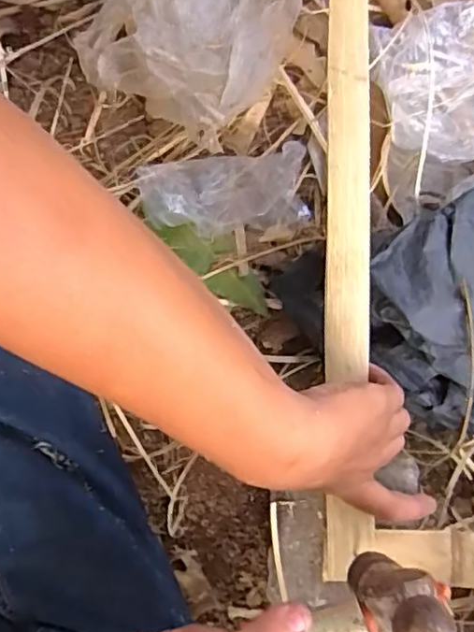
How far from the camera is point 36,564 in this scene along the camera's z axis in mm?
365

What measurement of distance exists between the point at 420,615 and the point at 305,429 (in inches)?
3.65

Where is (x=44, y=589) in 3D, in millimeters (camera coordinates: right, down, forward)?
(-110, 157, 356)

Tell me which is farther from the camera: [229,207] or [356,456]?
[229,207]

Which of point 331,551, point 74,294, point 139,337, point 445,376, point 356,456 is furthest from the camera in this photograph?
point 445,376

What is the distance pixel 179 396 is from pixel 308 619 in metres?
0.127

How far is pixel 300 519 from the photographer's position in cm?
40.8

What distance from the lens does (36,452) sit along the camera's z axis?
1.387 feet

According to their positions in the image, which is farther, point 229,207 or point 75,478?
point 229,207

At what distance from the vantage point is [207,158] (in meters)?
0.515

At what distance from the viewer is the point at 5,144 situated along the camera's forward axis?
7.71 inches

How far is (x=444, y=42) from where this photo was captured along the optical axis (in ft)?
1.720

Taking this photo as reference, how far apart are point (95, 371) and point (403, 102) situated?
15.08 inches

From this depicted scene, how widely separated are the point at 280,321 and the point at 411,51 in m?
0.255

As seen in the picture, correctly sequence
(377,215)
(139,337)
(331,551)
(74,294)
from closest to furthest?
(74,294) → (139,337) → (331,551) → (377,215)

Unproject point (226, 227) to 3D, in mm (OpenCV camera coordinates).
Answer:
(-8, -70, 483)

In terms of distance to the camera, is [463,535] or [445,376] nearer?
[463,535]

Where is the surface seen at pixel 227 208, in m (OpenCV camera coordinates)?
(-0.007, -0.085, 0.486)

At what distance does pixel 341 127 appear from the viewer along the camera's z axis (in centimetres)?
43.1

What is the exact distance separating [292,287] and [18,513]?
0.797ft

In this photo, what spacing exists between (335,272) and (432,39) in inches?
9.95

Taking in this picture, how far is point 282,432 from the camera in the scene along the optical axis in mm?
283

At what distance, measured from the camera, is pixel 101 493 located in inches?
16.72
